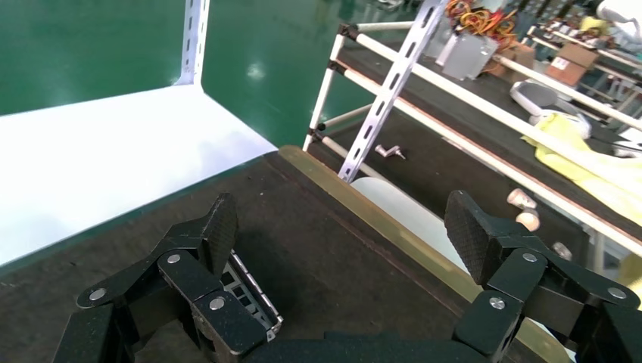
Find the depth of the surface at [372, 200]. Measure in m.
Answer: The depth is 0.58 metres.
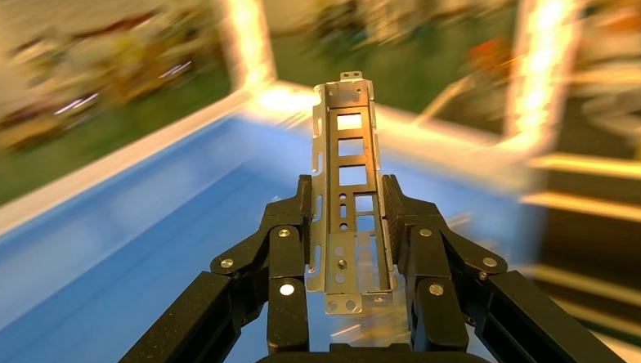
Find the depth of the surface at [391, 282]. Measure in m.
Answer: The depth is 0.13 metres.
